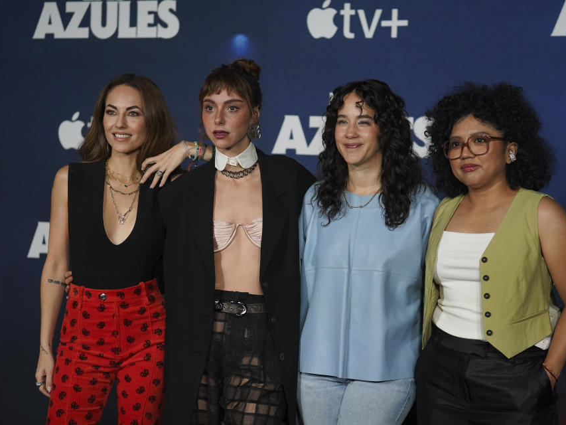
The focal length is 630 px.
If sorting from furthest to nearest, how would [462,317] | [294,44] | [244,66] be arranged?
1. [294,44]
2. [244,66]
3. [462,317]

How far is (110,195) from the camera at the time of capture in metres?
2.80

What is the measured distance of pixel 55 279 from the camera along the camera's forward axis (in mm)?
2802

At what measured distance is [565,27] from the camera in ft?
11.9

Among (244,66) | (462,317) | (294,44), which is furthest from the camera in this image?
(294,44)

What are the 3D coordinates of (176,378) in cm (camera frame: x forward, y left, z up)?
(247, 42, -65)

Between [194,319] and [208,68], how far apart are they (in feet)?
7.17

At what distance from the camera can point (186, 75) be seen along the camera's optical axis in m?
4.16

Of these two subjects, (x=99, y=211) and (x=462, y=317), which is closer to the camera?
(x=462, y=317)

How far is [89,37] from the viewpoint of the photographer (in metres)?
4.28

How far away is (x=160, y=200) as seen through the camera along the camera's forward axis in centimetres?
275

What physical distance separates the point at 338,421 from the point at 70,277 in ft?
4.35

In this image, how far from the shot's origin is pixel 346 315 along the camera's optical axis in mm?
2330

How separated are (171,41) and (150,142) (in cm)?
156

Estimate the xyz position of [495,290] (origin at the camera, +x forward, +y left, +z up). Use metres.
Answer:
(2.18, -0.75, -0.27)

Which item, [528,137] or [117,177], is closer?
[528,137]

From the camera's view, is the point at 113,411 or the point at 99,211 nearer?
the point at 99,211

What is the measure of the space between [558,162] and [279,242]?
2061 mm

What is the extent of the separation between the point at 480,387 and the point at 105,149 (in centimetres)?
191

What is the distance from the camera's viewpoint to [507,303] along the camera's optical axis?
2.17 metres

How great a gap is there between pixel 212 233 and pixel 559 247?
1295 mm

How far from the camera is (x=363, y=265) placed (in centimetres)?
233

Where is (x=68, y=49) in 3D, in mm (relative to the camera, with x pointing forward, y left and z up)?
(4313, 1465, 1114)
